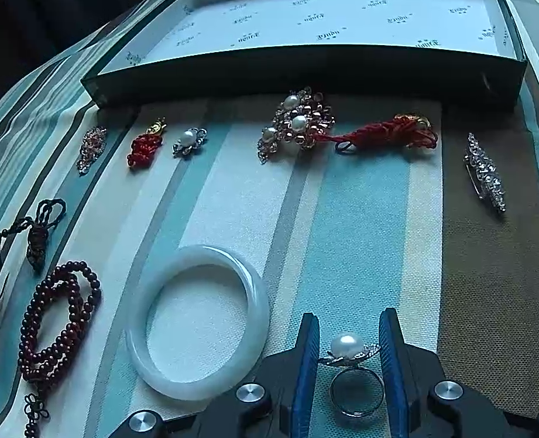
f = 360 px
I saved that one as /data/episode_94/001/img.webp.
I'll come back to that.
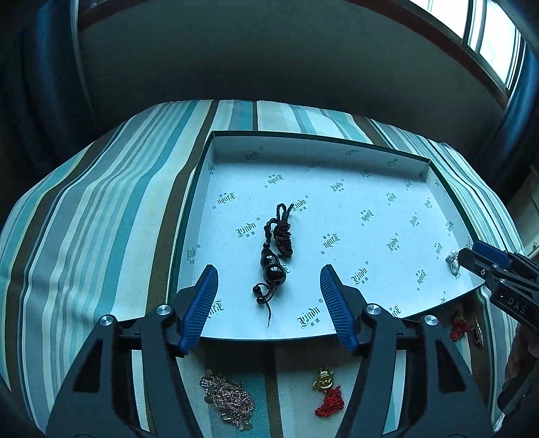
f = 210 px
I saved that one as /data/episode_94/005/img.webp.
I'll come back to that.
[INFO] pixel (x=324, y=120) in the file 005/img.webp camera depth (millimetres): 345
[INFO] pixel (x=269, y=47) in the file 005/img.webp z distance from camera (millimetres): 458
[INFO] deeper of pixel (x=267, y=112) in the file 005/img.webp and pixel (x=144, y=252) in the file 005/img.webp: pixel (x=267, y=112) in the file 005/img.webp
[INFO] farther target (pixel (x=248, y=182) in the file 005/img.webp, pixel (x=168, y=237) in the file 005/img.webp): pixel (x=248, y=182) in the file 005/img.webp
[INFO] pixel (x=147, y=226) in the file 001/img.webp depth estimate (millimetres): 192
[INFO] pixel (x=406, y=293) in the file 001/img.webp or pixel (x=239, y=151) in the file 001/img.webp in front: pixel (x=406, y=293) in the file 001/img.webp
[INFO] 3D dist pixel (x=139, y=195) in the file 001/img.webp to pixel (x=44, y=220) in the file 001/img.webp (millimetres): 89
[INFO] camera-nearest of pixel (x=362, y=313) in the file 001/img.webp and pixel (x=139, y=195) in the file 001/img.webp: pixel (x=362, y=313) in the file 001/img.webp
